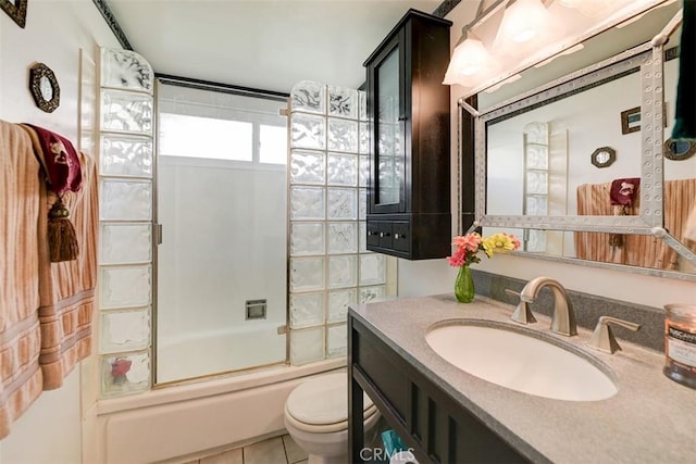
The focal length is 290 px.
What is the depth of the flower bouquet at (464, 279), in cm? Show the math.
Endpoints: (512, 235), (456, 299)
Physical size ≈ 31.3 cm
Size in the image = √((512 − 456)² + (299 − 235)²) = 85 px
Distance = focal length × physical size ÷ size in the image = 290 × 31.3 ÷ 85 = 106.8 cm
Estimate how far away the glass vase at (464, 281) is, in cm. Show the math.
Endpoints: (464, 265), (464, 303)
Physical size ≈ 14.3 cm
Size in the image = 303 − 265 = 38 px
Distance = focal length × physical size ÷ size in the image = 290 × 14.3 ÷ 38 = 109.1 cm
